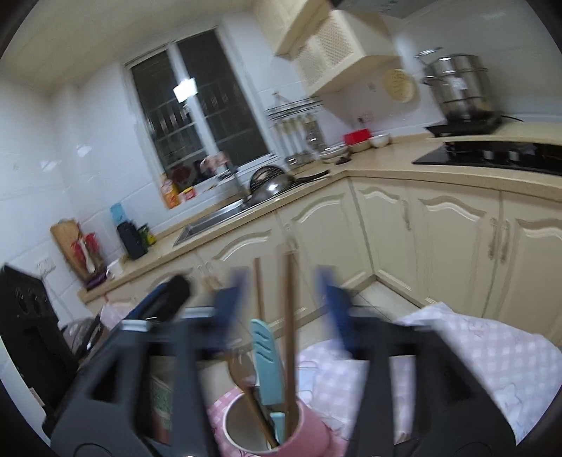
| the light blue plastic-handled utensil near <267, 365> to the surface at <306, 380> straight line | 14.8 centimeters |
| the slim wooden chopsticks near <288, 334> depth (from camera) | 15.6 centimeters |
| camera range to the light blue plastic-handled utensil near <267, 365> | 16.0 centimeters |
